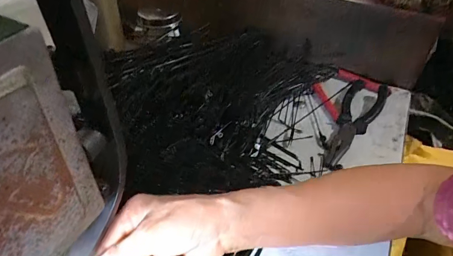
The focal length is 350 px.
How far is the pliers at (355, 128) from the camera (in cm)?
48.9
